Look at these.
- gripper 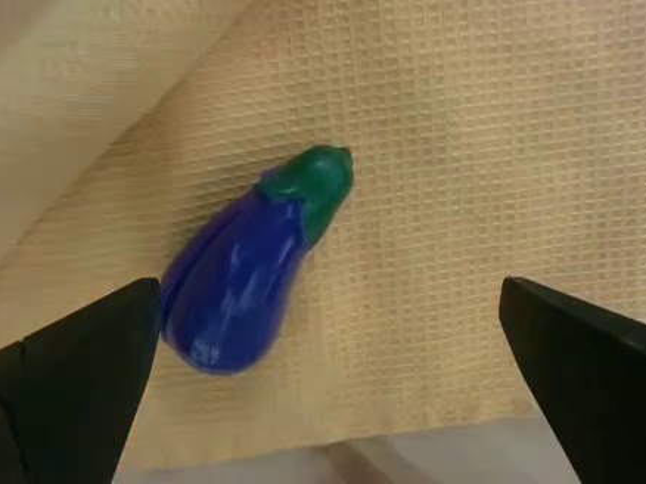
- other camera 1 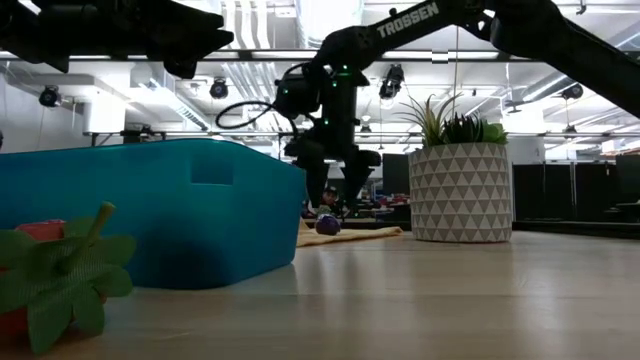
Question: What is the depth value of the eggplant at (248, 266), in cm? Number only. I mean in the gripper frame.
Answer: 12.6

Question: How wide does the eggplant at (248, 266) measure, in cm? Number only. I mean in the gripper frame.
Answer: 2.9

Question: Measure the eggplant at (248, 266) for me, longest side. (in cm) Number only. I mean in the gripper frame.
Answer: 6.5

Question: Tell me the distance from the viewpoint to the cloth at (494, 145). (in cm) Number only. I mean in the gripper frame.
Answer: 15.2

